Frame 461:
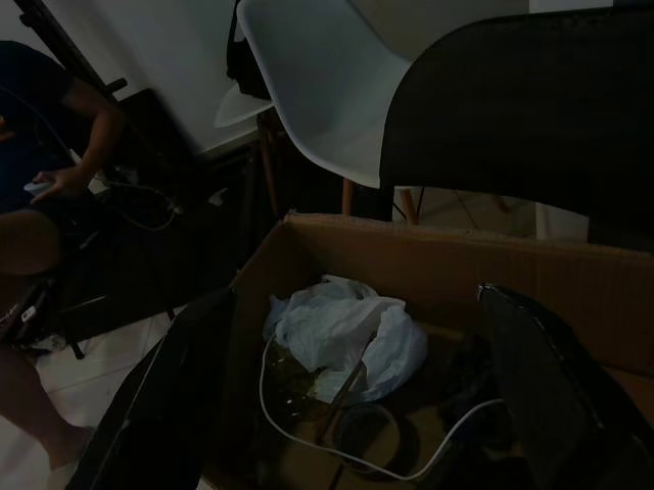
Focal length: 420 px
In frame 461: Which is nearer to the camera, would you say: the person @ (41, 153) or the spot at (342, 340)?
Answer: The spot at (342, 340)
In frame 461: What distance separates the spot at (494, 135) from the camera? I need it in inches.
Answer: 16.1 in
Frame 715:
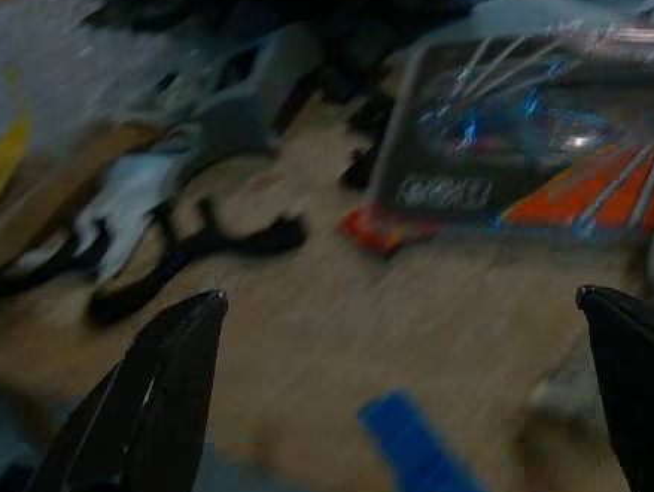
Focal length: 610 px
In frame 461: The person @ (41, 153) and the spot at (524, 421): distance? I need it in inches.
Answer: 51.6 in
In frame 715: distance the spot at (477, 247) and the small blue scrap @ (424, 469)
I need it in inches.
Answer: 3.2 in
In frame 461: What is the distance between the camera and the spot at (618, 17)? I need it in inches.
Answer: 12.8 in
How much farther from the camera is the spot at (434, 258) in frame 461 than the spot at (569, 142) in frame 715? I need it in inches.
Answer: 8.4 in
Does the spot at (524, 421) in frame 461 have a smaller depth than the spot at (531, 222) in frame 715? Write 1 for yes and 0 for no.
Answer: 1
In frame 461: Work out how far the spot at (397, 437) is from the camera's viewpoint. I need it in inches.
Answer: 17.7 in
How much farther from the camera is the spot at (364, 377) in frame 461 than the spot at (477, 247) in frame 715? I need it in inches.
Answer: 9.6 in
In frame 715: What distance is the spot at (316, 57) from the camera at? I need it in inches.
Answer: 13.3 in
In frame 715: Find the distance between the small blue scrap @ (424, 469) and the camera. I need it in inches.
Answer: 6.4 in
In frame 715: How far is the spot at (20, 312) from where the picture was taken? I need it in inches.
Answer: 10.3 in
